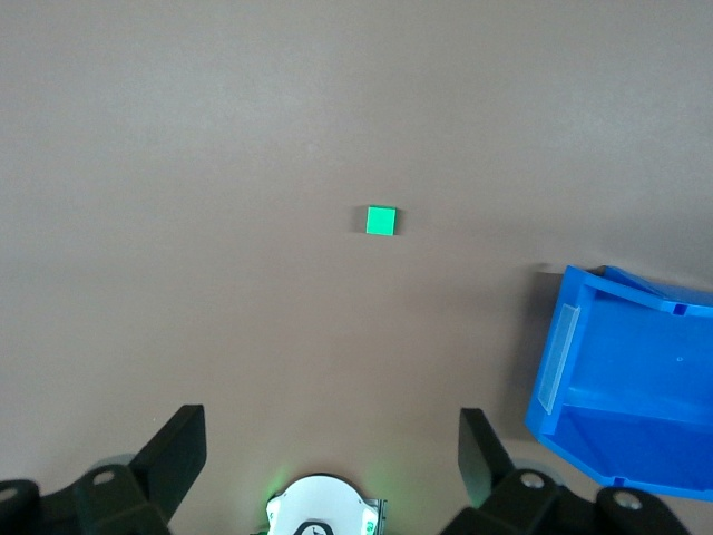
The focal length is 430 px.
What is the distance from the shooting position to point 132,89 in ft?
1.89

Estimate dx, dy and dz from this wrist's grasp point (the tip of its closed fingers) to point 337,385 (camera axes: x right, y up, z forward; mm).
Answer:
(-25, -111, 499)

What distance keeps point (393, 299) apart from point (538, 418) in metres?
0.26

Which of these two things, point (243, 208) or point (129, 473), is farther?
point (243, 208)

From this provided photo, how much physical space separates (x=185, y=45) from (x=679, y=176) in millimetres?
662

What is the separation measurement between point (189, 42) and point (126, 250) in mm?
303

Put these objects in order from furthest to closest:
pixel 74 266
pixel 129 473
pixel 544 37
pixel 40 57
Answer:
pixel 74 266, pixel 40 57, pixel 544 37, pixel 129 473

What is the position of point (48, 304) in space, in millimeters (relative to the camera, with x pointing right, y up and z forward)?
(-485, -51, 666)

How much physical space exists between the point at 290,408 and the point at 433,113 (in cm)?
48.3

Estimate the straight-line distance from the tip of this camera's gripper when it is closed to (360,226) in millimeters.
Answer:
453

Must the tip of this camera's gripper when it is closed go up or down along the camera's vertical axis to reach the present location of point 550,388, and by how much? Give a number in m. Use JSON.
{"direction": "down", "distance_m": 0.093}

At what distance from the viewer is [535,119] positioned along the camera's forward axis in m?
0.55

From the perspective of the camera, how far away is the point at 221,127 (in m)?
0.58

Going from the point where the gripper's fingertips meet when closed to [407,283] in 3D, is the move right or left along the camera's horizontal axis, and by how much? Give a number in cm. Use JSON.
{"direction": "right", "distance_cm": 7.7}

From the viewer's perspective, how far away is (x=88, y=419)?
0.71 meters

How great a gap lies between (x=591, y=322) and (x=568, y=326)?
8.7cm

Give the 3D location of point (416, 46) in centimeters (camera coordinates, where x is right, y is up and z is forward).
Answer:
(7.0, 28.2, 53.6)

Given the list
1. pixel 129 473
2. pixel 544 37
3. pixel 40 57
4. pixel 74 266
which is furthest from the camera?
pixel 74 266

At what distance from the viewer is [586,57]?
52.5cm

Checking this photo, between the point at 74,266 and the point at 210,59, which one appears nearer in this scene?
the point at 210,59

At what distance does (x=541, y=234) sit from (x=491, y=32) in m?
0.26

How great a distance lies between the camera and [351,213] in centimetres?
59.6

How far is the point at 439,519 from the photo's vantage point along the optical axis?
712 mm

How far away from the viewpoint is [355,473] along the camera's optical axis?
70.1 centimetres

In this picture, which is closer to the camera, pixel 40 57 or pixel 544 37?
pixel 544 37

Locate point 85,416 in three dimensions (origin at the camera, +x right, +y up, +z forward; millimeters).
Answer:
(-458, -240, 713)

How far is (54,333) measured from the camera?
67.8cm
